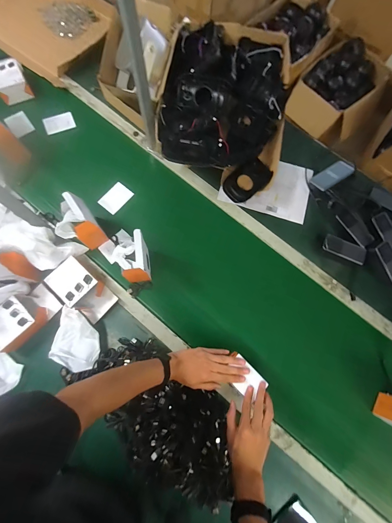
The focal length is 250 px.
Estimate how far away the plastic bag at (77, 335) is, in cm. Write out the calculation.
Opposite edges: (80, 312), (63, 366)
Physical size ≈ 14.9 cm
Size in the image = √((80 - 63)² + (366 - 312)²) = 57 px
Depth = focal length × physical size / size in the image = 250 × 14.9 / 57 = 65.4 cm
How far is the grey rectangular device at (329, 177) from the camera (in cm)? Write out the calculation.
Opposite edges: (315, 187), (350, 164)
Physical size ≈ 14.0 cm
Size in the image = √((350 - 315)² + (187 - 164)²) = 42 px
Depth = focal length × physical size / size in the image = 250 × 14.0 / 42 = 83.3 cm
